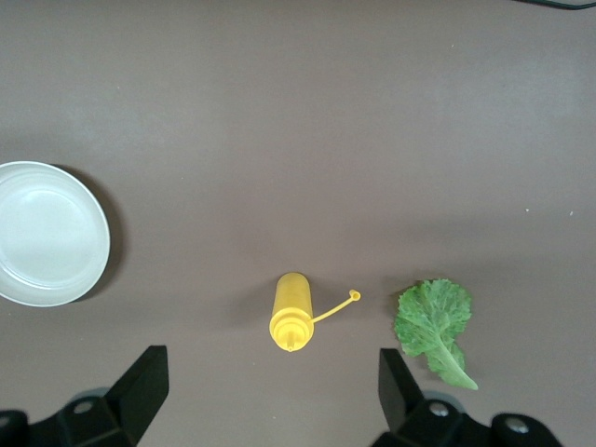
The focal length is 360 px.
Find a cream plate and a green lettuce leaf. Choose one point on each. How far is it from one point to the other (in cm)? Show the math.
Cream plate: pixel (54, 232), depth: about 49.7 cm
Green lettuce leaf: pixel (433, 314), depth: about 51.2 cm
Difference in the image plane: about 54.5 cm
Depth difference = 51.2 - 49.7 = 1.5 cm
Distance = sqrt(difference in the image plane^2 + depth difference^2) = sqrt(54.5^2 + 1.5^2) = 54.5 cm
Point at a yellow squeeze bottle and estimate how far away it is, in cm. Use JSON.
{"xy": [292, 321], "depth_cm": 37.5}
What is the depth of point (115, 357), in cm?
53.7
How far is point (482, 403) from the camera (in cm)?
55.9
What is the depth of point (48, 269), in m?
0.506
